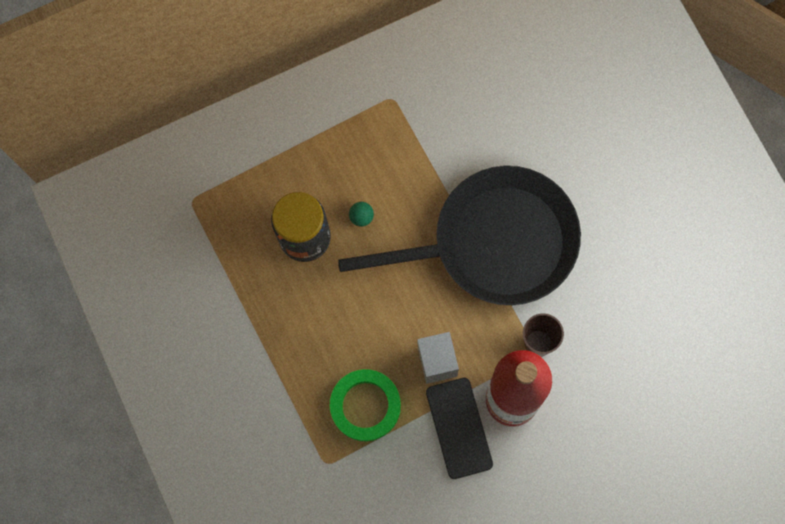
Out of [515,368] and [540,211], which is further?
[540,211]

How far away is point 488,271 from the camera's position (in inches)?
86.23

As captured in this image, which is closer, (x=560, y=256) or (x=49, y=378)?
(x=560, y=256)

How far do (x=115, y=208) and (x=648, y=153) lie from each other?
918mm

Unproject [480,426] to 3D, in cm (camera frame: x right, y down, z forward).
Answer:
(14.3, 26.7, 212.7)

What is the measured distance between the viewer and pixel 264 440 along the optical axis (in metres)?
2.139

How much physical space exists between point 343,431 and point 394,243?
33.0 centimetres

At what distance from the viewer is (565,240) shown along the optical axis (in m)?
2.192

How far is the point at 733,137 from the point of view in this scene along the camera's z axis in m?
2.239

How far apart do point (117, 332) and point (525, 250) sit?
0.699 meters

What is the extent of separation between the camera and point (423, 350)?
208.2 centimetres

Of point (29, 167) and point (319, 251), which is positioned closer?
point (319, 251)

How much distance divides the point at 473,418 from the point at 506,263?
0.268m

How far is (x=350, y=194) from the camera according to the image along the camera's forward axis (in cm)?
223.1

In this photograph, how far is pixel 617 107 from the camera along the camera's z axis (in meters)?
2.256

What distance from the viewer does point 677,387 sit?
7.031 feet

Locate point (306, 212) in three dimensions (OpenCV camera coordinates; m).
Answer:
(-0.138, -0.079, 2.082)

